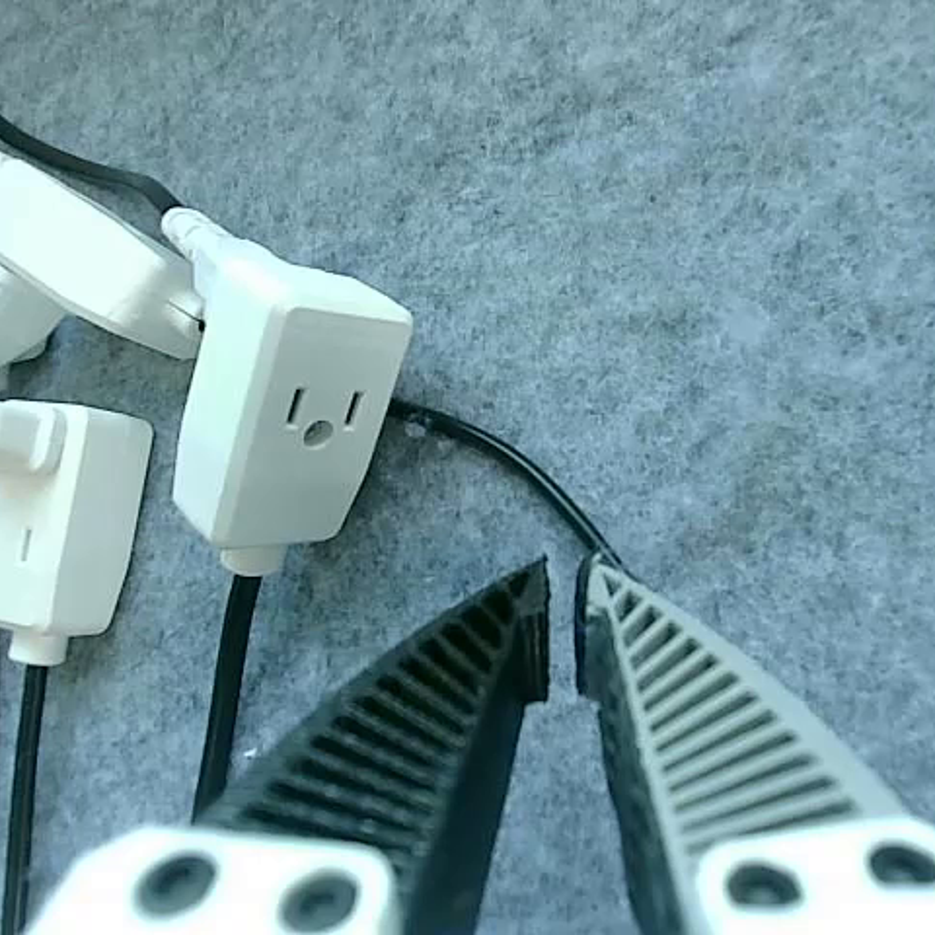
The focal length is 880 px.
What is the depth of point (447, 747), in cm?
9.2
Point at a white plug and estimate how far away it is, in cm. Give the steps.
Location: (55, 507)
Edges: (50, 665), (60, 404)
Apparent size = √((60 − 50)² + (665 − 404)²) = 261 px
Real size ≈ 5.4 cm
Distance from the camera = focal length × real size / apparent size = 880 × 5.4 / 261 = 18.2 cm
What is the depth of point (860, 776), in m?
0.087
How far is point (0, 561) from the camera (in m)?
0.183
